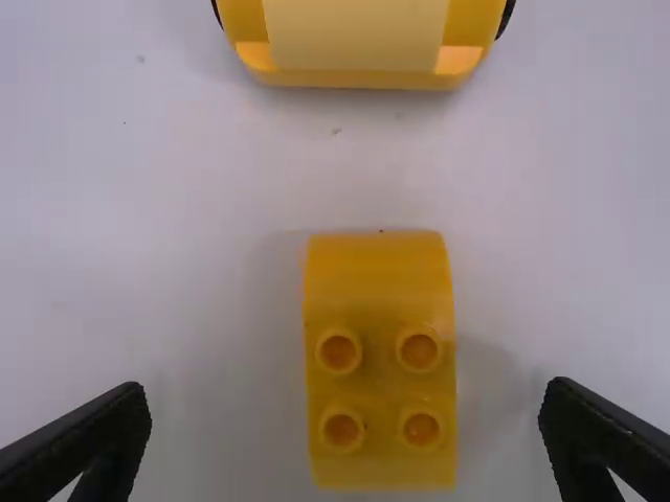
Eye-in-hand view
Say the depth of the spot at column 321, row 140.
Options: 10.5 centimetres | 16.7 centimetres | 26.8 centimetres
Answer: 10.5 centimetres
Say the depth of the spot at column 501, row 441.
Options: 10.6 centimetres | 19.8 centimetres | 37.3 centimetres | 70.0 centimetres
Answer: 10.6 centimetres
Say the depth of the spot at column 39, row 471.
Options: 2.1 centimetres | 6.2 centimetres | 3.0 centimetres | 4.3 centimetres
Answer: 6.2 centimetres
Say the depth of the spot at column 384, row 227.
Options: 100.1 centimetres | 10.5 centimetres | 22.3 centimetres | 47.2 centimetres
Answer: 10.5 centimetres
